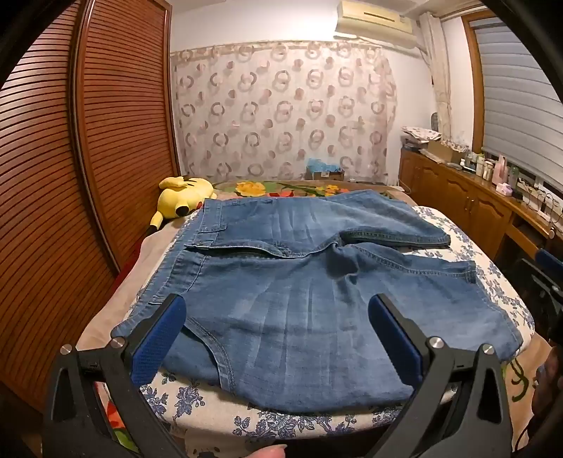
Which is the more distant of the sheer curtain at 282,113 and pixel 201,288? The sheer curtain at 282,113
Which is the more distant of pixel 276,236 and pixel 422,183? Pixel 422,183
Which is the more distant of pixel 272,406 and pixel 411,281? Pixel 411,281
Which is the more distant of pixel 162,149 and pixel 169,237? Pixel 162,149
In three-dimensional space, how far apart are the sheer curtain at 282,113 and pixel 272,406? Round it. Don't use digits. Two hundred thirteen centimetres
